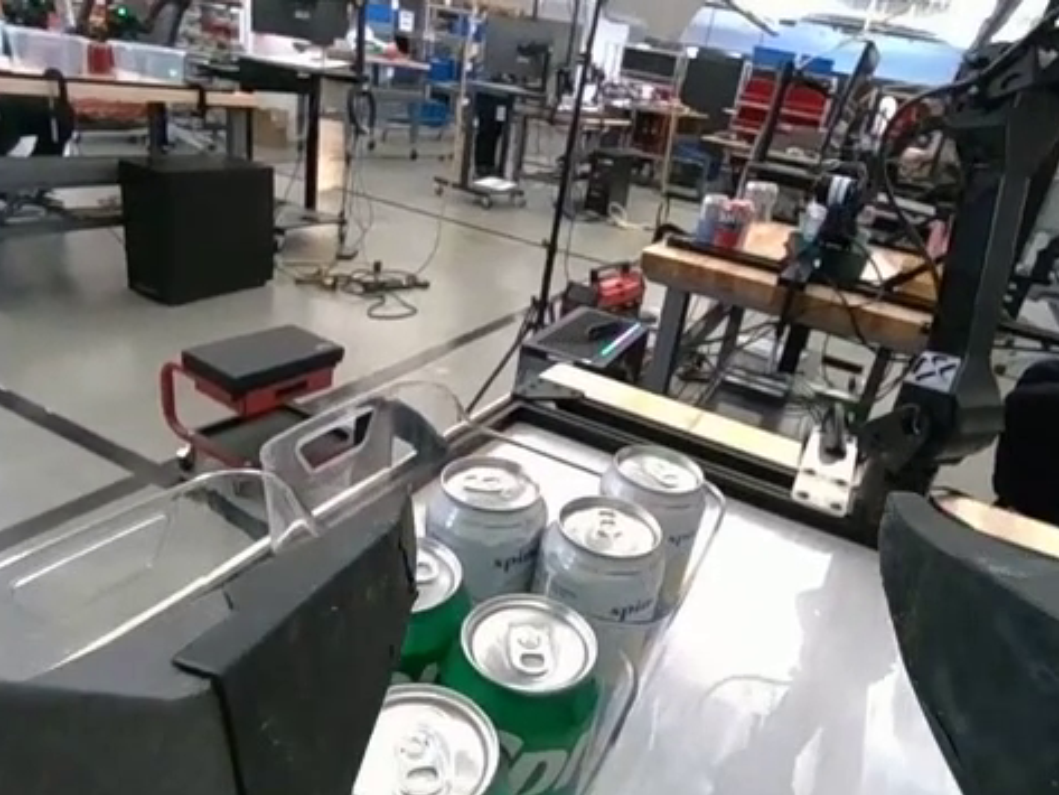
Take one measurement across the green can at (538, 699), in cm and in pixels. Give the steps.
Real size ≈ 4.9 cm
Edge pixels: (473, 699), (598, 699)
Size in pixels = 598 - 473 = 125 px
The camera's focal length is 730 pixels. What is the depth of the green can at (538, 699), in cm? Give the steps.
Distance = focal length × real size / size in pixels = 730 × 4.9 / 125 = 28.6 cm
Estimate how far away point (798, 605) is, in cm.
54.6
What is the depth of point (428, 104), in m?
5.29
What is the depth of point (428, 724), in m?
0.24
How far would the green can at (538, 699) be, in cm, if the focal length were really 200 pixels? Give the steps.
Distance = focal length × real size / size in pixels = 200 × 4.9 / 125 = 7.8 cm
